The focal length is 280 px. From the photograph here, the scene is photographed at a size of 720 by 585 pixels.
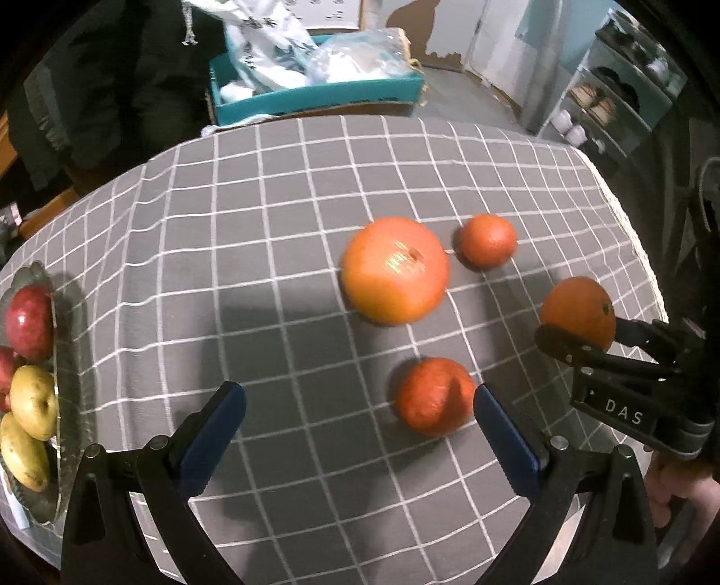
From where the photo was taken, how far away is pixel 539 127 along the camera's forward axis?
959 mm

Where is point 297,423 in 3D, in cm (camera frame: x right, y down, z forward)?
(-3.6, 7.0, 14.8)

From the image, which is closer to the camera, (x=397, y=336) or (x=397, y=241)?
(x=397, y=241)

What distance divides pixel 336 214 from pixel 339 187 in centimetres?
2.9

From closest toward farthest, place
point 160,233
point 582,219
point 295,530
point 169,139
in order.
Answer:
point 295,530 < point 160,233 < point 582,219 < point 169,139

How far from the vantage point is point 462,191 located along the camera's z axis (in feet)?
0.781

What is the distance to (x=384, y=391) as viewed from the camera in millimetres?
166

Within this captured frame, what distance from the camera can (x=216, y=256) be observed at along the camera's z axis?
0.172 meters

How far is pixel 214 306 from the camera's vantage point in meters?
0.160

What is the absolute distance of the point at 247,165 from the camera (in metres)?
0.205

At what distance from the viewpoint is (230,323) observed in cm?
15.9

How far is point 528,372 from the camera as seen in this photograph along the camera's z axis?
0.180 meters

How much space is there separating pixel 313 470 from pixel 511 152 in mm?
368

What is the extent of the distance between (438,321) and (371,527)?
0.478 feet

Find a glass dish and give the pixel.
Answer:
[68,450]

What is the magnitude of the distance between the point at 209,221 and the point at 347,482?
0.202 meters

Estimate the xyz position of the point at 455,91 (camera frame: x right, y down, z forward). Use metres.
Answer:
(0.509, -1.119, 1.068)

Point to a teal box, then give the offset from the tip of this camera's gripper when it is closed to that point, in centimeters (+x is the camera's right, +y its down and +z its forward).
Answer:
[315,97], offset (-6.3, -34.0, 19.2)

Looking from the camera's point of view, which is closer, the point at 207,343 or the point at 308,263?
the point at 207,343

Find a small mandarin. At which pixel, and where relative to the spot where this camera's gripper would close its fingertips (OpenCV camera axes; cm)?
(488, 241), offset (9.6, -8.0, 5.3)
